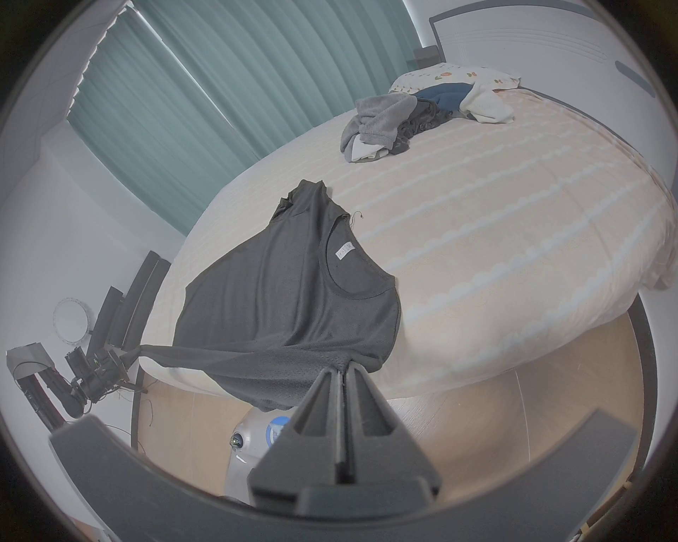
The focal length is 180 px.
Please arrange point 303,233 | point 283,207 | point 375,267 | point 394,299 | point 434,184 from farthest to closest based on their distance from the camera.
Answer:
point 283,207
point 303,233
point 434,184
point 375,267
point 394,299

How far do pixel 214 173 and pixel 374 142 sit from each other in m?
1.93

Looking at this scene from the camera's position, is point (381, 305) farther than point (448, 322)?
Yes

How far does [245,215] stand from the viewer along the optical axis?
616 millimetres

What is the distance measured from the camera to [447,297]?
189mm

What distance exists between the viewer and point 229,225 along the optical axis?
2.137 ft

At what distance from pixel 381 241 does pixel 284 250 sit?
20.1 cm

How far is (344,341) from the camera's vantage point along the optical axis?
0.696ft

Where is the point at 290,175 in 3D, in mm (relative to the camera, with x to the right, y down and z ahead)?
(-178, -357, 629)

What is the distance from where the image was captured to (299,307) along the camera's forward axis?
10.52 inches

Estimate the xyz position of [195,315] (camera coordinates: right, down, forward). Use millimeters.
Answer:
(-384, 121, 407)

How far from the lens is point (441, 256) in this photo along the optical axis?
217 mm

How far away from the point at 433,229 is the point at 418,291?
0.10m

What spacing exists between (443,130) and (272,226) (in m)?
0.53

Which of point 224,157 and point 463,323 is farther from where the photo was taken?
point 224,157

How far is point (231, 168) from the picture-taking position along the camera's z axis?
1518 millimetres

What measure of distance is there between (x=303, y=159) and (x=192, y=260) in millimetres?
655

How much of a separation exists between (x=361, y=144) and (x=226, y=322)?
0.53 m

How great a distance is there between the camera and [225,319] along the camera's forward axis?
0.34 metres

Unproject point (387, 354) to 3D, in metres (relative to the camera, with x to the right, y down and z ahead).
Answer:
(0.054, 0.091, 0.186)

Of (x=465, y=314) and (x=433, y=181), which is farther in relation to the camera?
(x=433, y=181)

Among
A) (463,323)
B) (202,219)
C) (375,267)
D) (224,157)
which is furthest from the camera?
(224,157)

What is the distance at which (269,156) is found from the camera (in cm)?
115.7
